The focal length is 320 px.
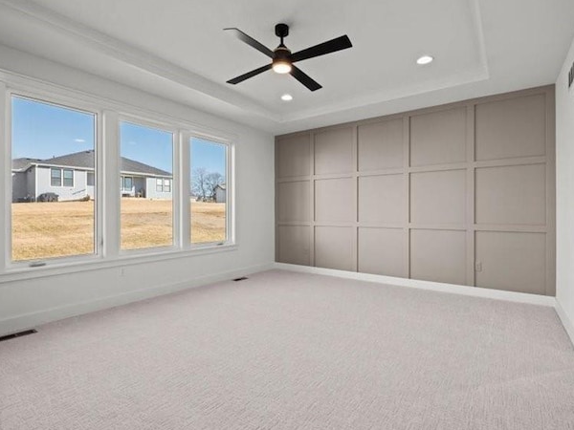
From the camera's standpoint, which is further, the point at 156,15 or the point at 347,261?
the point at 347,261

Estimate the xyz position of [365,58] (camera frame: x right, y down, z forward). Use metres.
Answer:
(0.91, -1.79, 3.64)

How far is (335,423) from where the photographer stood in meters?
1.81

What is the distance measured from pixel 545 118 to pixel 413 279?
276 cm

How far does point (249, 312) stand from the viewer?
377 cm

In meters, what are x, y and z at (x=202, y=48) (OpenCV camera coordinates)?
(-0.90, -1.79, 3.45)

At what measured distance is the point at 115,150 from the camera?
4110mm

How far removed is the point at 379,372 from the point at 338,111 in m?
3.92

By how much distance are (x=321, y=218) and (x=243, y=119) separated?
7.43ft

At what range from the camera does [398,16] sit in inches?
112

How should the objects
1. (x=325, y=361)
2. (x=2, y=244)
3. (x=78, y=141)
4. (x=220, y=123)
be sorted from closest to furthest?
(x=325, y=361) < (x=2, y=244) < (x=78, y=141) < (x=220, y=123)

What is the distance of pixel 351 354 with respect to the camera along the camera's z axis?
267 cm

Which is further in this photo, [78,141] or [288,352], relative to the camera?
[78,141]

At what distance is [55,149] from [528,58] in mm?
5241

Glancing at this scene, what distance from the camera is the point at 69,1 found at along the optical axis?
268cm

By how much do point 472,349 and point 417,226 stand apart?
2.45 meters

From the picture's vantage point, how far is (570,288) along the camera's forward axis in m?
3.09

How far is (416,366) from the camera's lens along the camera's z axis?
96.2 inches

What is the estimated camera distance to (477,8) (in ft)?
8.29

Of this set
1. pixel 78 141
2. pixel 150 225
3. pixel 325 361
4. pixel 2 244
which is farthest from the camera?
pixel 150 225

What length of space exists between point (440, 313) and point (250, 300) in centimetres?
234

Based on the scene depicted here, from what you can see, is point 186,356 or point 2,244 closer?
point 186,356

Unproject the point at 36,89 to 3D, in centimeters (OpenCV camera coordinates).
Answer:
(-261, -131, 341)
